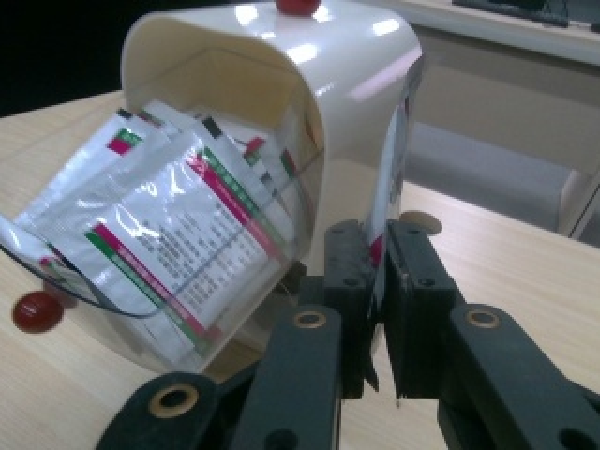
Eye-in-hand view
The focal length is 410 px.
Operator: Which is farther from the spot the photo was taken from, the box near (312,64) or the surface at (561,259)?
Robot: surface at (561,259)
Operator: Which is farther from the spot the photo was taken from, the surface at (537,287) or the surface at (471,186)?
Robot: surface at (471,186)
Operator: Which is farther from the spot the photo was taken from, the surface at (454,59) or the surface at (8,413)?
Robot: surface at (454,59)
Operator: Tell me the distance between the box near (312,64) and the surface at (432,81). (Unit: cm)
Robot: 139.9
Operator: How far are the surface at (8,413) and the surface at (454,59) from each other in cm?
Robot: 145.7
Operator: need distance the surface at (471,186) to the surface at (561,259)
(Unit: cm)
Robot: 140.0
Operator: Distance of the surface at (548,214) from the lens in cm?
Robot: 158.5
